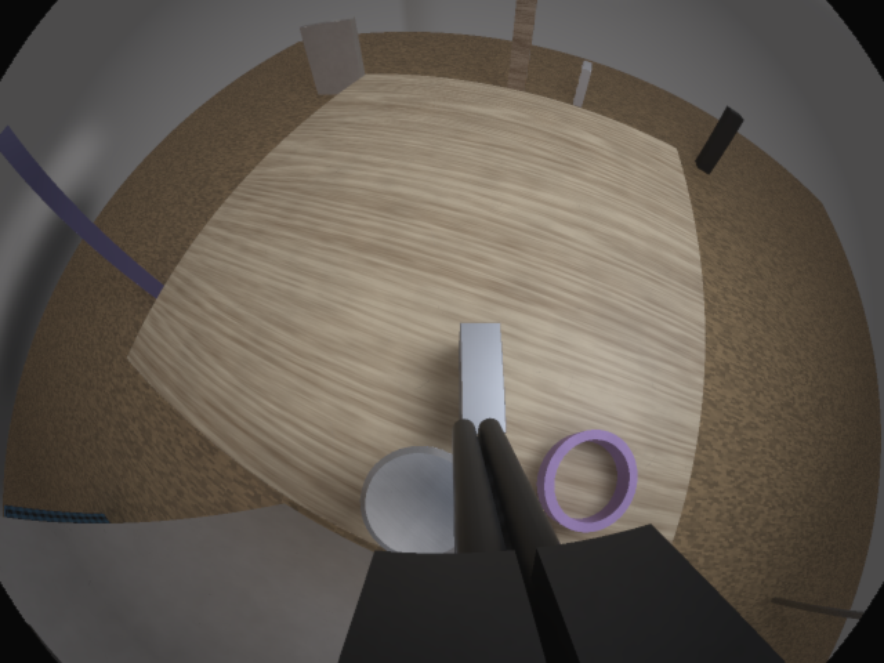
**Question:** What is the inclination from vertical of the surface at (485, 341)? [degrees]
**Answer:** about 90 degrees

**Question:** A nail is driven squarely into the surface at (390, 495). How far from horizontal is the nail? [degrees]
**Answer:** about 90 degrees

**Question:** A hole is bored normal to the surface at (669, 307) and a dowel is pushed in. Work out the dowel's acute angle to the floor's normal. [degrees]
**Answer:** about 0 degrees

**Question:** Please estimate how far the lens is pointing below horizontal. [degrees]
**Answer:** about 67 degrees

